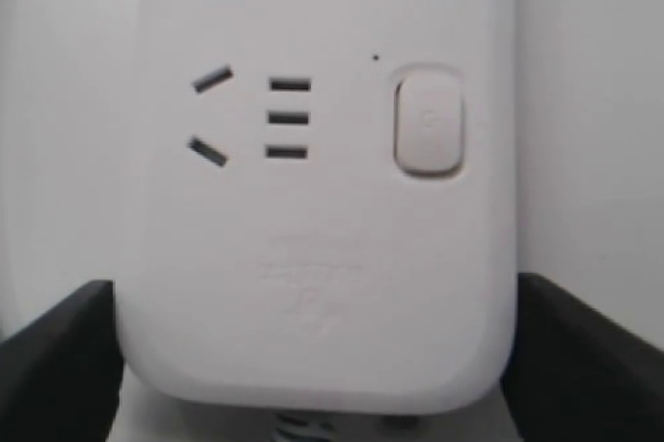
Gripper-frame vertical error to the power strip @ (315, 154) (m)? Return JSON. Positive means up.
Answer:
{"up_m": 0.036}
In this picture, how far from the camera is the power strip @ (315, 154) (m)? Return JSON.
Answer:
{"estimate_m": 0.113}
